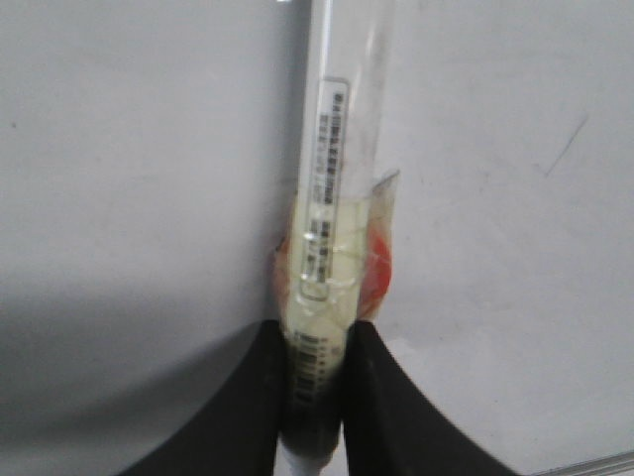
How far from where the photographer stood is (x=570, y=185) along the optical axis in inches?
5.13

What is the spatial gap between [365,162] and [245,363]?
0.044 metres

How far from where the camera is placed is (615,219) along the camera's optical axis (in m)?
0.138

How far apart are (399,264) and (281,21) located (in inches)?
2.65

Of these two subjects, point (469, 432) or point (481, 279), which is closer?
point (481, 279)

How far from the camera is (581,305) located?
149 millimetres

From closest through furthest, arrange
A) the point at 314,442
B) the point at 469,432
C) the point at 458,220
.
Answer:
the point at 314,442, the point at 458,220, the point at 469,432

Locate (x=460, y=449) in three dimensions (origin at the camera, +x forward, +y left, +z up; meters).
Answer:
(0.068, -0.020, -0.032)

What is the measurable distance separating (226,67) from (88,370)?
0.270 ft

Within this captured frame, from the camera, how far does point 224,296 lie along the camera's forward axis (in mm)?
124

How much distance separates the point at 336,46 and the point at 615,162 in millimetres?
87

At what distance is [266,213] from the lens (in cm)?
11.6

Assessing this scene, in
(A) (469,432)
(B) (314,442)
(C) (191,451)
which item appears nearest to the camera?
(C) (191,451)

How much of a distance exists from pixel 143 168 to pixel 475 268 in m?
0.090

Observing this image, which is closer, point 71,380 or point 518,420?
point 71,380

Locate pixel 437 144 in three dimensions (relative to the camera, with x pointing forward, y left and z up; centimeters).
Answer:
(11.8, -2.9, 1.8)

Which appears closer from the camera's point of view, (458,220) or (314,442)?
(314,442)

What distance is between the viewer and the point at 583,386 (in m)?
0.165

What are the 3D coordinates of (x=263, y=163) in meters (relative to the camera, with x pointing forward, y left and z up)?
(0.111, 0.012, 0.013)

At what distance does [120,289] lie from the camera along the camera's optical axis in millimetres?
117

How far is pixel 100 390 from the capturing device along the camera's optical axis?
127 mm

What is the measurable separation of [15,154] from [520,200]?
0.119m

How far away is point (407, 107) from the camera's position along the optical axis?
0.113 meters
